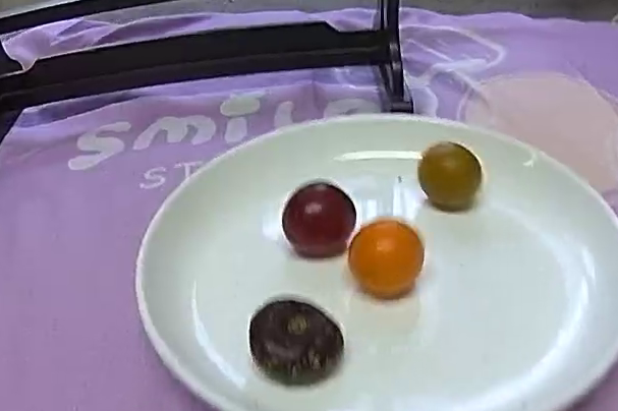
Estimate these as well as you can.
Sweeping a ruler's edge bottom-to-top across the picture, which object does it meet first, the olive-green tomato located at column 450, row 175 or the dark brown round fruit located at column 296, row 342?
the dark brown round fruit

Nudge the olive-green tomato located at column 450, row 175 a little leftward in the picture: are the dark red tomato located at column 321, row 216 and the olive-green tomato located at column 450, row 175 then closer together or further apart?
closer together

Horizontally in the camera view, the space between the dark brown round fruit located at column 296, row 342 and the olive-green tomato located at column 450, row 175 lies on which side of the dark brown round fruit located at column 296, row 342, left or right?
right

